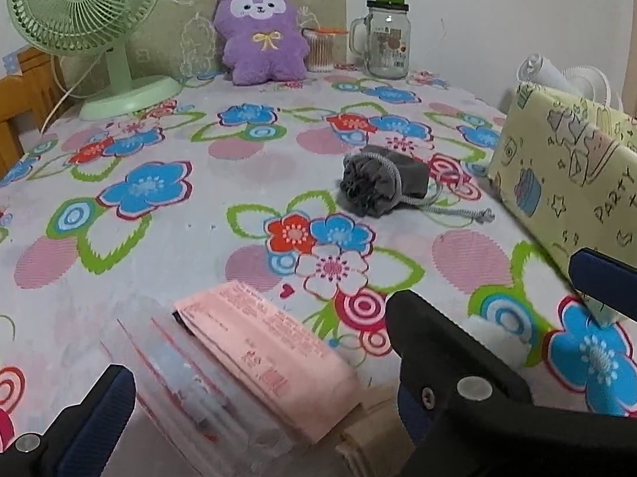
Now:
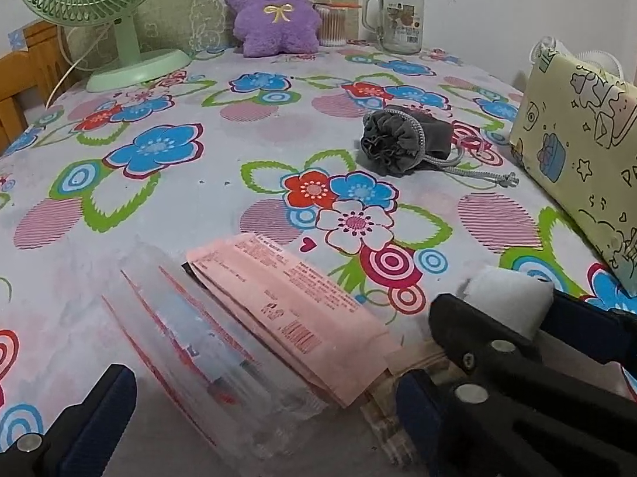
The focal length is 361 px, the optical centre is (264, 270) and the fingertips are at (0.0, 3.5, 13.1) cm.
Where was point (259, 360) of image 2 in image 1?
[238, 405]
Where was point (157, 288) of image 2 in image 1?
[149, 337]
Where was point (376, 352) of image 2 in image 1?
[344, 396]
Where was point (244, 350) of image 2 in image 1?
[225, 395]
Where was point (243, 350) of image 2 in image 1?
[225, 395]
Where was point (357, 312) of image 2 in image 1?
[328, 357]
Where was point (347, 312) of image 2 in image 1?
[318, 359]
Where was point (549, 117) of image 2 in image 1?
[526, 153]
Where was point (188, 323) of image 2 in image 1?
[177, 370]
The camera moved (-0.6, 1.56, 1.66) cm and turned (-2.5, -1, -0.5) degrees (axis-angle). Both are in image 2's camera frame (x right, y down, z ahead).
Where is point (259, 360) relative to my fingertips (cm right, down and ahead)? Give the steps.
In image 1: (238, 405)
Lens distortion: too large to triangulate
Depth ≈ 11.4 cm
Right of the camera = (x − centre x) × depth ÷ focal length = (259 − 264) × 11.4 ÷ 361 = -0.2 cm
Down from the camera = (y − centre y) × depth ÷ focal length = (360 − 270) × 11.4 ÷ 361 = 2.8 cm
Offset = (right, down, depth) − fingertips = (-0.2, 2.8, 11.4) − (0.0, 3.5, 13.1) = (-0.2, -0.7, -1.7) cm
Between the fingers? yes
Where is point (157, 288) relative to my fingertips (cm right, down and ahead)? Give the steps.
In image 1: (149, 337)
Lens distortion: too large to triangulate
Depth ≈ 13.6 cm
Right of the camera ≈ -4.2 cm
Down from the camera ≈ 0.7 cm
Offset = (right, down, depth) − fingertips = (-4.2, 0.7, 13.6) − (0.0, 3.5, 13.1) = (-4.2, -2.8, 0.5) cm
Between the fingers? no
